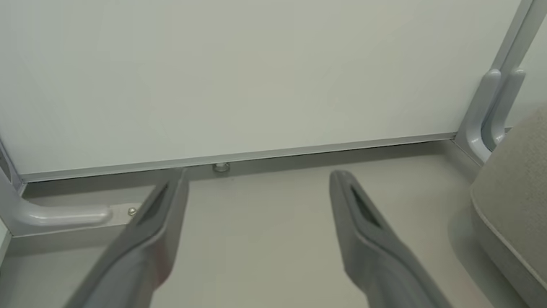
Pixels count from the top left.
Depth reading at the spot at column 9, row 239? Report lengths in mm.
514
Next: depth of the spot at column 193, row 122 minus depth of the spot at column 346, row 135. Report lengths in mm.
-120
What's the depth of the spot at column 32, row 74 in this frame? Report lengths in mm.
515
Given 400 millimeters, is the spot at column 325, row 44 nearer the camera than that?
No.
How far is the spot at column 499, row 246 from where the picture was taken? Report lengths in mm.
564
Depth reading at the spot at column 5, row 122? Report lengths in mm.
548
